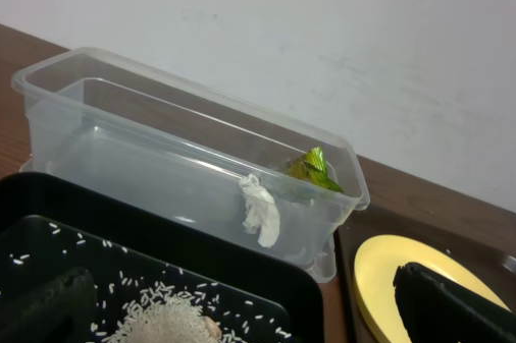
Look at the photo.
### What's the remaining forward stroke to the green-and-yellow wrapper at (314, 170)?
A) 17 cm
B) 38 cm
A) 17 cm

### How far away is the white scrap at (261, 208) from the hand's fingertips?
A) 12 cm
B) 20 cm
B) 20 cm

### Give the horizontal offset in the image from the fingertips to the green-and-yellow wrapper at (314, 170).
A) right 6 cm
B) left 6 cm
A) right 6 cm

